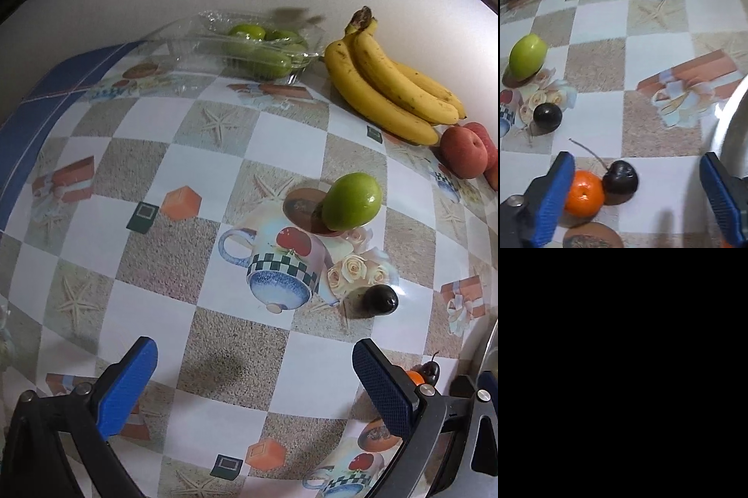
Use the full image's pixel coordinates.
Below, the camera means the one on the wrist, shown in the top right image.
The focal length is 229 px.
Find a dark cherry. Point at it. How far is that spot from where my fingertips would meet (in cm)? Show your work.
Where the fingertips would meet: pixel (637, 159), depth ≈ 12.9 cm
Dark cherry: pixel (620, 177), depth ≈ 16.0 cm
Ahead = object depth − fingertip depth = 16.0 − 12.9 = 3.1 cm
Right of the fingertips ≈ -1.1 cm
Down from the fingertips ≈ 2.3 cm
Distance = √(ahead² + right² + down²) = √(3.1² + (-1.1)² + 2.3²) = 4.0 cm
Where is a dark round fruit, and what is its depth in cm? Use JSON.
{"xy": [547, 115], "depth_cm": 19.4}
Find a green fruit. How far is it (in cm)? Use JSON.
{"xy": [527, 56], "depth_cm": 21.8}
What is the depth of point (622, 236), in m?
0.16
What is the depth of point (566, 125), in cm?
20.8
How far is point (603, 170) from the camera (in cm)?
18.4
